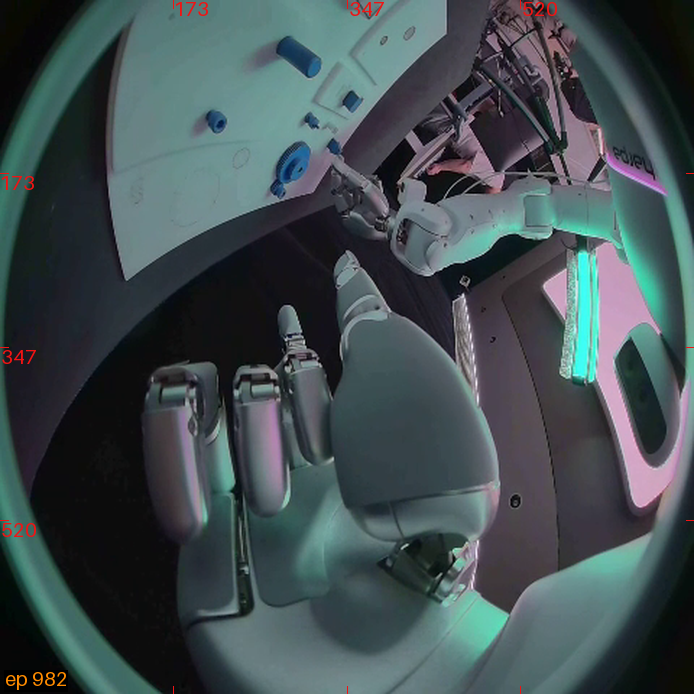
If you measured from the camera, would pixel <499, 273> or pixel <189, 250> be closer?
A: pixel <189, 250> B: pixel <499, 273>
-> A
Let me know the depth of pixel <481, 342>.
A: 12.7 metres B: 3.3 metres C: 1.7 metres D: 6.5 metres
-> C
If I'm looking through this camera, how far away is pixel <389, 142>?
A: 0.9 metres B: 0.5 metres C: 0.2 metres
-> B
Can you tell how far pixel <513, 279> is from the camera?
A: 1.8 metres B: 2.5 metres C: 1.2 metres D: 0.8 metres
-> A
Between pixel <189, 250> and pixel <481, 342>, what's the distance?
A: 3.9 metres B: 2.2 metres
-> B
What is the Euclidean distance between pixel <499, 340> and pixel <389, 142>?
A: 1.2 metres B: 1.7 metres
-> B
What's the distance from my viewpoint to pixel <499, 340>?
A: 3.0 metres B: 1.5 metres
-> B
